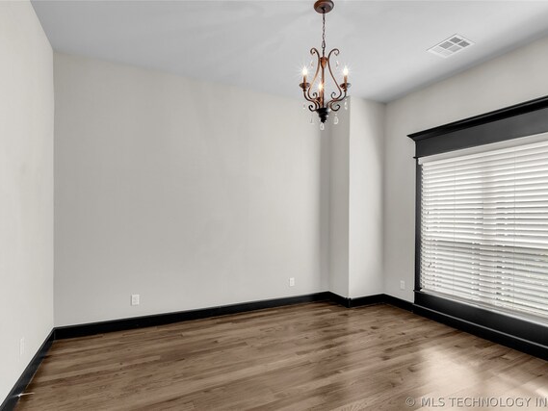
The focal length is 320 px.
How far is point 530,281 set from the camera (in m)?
3.04

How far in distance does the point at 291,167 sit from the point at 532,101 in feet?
9.19

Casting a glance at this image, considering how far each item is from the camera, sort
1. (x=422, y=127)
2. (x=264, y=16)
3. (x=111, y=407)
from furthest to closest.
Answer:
(x=422, y=127)
(x=264, y=16)
(x=111, y=407)

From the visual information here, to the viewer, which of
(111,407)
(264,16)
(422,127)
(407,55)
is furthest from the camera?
(422,127)

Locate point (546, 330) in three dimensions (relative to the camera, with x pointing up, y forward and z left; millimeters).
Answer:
(-1157, 2894, -2519)

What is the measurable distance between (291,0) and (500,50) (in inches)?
89.7

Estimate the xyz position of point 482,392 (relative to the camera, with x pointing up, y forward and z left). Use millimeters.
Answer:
(-1402, 2363, -1569)

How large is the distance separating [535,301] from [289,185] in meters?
3.06

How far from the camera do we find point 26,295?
8.27 feet

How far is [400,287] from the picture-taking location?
14.9 feet

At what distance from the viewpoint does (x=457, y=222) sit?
3764 millimetres

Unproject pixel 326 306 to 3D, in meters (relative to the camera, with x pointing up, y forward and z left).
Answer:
(-1.44, 4.56, -0.75)

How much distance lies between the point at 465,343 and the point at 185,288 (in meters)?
3.17

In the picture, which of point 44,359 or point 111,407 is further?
point 44,359

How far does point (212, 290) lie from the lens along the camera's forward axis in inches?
161

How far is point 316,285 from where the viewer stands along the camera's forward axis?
4839 millimetres

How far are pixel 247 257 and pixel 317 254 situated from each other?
1132 mm

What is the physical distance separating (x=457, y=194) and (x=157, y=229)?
3.57 m

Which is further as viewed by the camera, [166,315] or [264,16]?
[166,315]

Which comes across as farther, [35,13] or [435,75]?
[435,75]

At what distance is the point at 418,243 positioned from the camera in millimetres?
4246

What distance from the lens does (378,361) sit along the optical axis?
2856 mm

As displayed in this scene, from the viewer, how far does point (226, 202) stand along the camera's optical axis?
4.19 meters
